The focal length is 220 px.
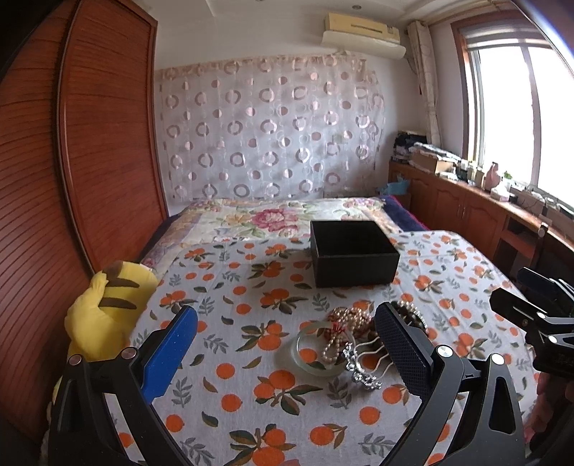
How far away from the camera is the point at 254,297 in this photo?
31.5cm

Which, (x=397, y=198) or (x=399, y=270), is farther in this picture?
(x=397, y=198)

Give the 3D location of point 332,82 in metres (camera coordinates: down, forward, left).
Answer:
(-1.579, 1.699, -0.448)

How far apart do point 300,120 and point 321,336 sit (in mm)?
2089

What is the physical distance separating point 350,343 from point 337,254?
0.719ft

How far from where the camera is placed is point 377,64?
1595mm

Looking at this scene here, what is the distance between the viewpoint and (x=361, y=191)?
2.229 metres

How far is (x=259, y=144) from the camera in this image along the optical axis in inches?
77.42

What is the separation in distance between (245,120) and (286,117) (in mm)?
391

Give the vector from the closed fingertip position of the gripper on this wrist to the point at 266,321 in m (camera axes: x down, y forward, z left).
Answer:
(0.066, 0.143, 0.026)

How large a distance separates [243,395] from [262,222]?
1093 millimetres

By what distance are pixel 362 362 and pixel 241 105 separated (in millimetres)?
2185

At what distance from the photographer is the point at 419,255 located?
38.8cm

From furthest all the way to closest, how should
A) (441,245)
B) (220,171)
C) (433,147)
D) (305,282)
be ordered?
1. (220,171)
2. (433,147)
3. (441,245)
4. (305,282)

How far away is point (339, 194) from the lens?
7.382 ft

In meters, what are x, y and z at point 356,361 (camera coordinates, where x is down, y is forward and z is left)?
(0.122, 0.199, -0.072)

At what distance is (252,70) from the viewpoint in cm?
160.2

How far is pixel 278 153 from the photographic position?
6.648 ft

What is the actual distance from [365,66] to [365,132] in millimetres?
761

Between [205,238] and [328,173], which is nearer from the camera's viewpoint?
[205,238]

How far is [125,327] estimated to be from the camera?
343 millimetres

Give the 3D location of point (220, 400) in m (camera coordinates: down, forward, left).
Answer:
(0.158, 0.174, 0.066)

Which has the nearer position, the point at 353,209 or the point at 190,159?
the point at 353,209

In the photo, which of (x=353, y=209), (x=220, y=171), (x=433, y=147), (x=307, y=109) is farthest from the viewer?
(x=220, y=171)

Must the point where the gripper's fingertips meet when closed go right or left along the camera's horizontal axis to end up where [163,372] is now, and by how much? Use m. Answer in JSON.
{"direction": "left", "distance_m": 0.049}

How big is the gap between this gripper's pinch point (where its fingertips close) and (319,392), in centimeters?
13.0

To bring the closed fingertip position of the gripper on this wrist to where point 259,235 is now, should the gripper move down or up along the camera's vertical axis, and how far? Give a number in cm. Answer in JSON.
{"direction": "up", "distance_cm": 7.8}
